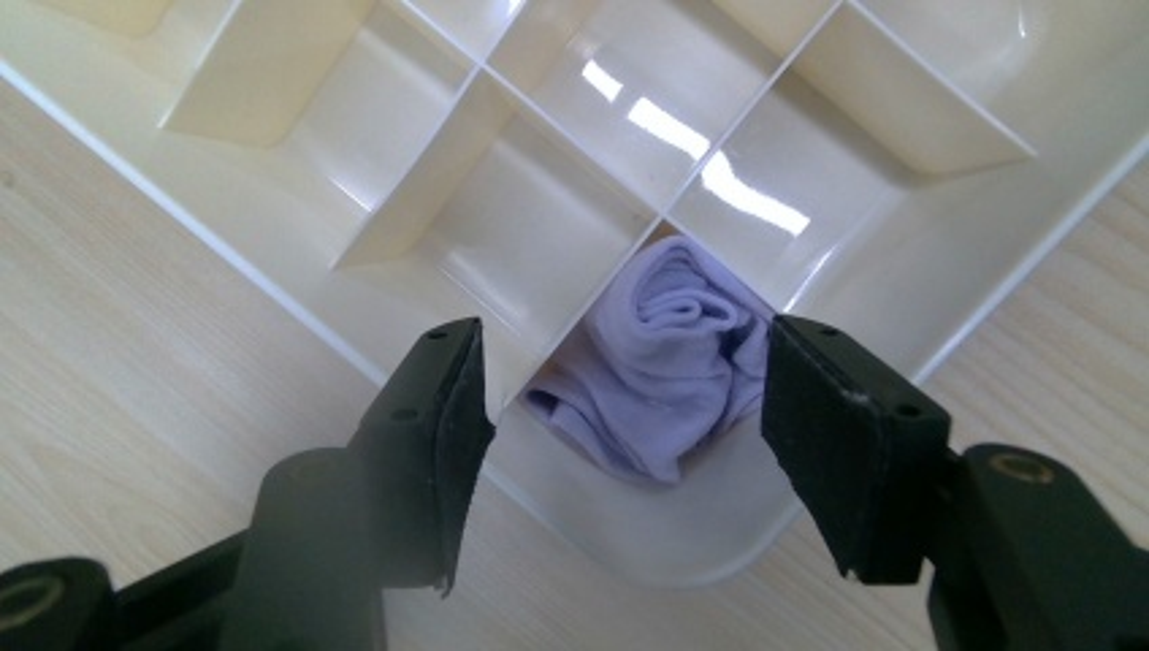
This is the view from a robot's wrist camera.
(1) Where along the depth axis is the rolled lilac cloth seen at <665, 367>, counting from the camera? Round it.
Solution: Its depth is about 16 cm.
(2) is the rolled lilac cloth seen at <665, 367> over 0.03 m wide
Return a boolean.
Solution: True
